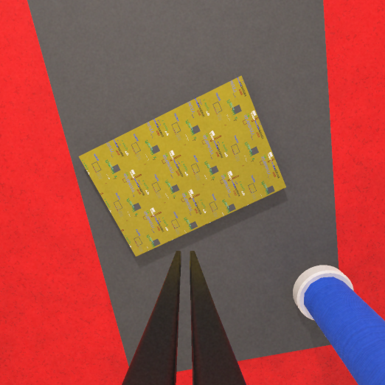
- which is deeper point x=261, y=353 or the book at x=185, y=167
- Point x=261, y=353 is the farther one.
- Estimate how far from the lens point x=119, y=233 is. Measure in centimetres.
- Close to 43.0 cm.
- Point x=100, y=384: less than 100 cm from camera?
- Yep.
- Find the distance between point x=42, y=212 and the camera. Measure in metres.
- Looks like 0.419 m.
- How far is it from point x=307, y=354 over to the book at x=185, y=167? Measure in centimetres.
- Somewhere around 39.1 cm.
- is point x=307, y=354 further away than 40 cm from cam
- Yep.
